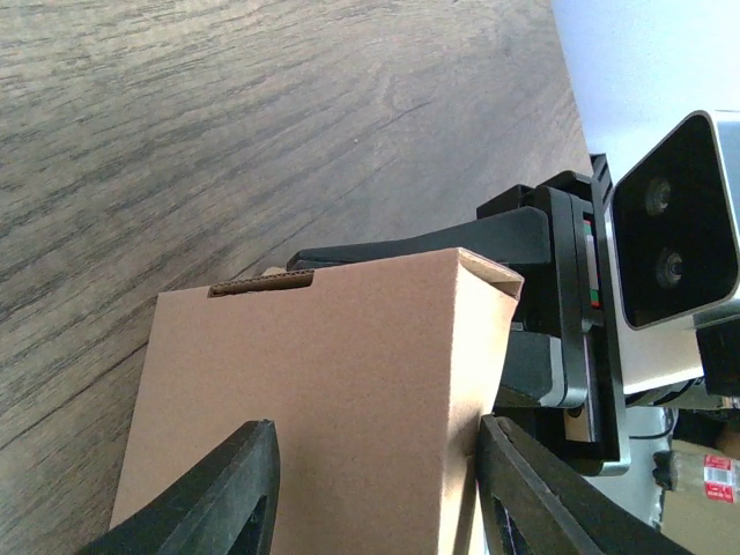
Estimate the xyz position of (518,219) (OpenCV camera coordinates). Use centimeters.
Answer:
(4.5, -2.0, 14.3)

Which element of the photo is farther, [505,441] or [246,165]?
[246,165]

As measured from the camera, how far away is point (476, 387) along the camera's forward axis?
92 millimetres

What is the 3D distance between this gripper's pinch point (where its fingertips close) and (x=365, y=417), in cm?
0.8

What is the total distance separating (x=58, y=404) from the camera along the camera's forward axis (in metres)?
0.145

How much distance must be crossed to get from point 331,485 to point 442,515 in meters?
0.025

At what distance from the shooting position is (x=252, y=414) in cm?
11.3

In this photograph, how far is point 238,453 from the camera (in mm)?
75

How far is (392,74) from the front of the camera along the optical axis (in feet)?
0.950

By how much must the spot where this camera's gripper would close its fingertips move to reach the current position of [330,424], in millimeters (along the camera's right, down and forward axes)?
(-10, -4, 2)

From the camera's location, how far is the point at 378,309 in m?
0.097

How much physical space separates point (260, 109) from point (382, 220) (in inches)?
3.72

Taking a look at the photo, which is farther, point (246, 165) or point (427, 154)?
point (427, 154)

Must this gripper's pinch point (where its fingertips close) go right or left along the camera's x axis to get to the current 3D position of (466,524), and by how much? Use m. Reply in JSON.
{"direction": "right", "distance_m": 0.017}

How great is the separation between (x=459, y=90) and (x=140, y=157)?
26.0 centimetres

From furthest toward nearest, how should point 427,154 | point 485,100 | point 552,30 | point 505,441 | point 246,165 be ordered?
1. point 552,30
2. point 485,100
3. point 427,154
4. point 246,165
5. point 505,441

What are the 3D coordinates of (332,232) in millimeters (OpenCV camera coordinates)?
(-22, -26, 241)

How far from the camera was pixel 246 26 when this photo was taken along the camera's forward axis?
0.686 ft

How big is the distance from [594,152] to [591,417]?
1.993 feet

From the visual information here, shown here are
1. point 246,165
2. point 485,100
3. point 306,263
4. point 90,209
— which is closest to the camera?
point 306,263

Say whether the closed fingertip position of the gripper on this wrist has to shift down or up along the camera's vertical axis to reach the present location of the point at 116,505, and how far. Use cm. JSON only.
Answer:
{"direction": "down", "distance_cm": 4.2}

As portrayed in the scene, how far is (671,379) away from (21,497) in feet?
0.654

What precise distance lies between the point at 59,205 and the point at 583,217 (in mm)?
176

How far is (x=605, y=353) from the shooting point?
143 mm

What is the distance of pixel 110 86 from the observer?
16.4cm

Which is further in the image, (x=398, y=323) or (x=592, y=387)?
(x=592, y=387)

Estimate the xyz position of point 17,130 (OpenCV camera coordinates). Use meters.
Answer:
(-0.113, -0.048, 0.142)
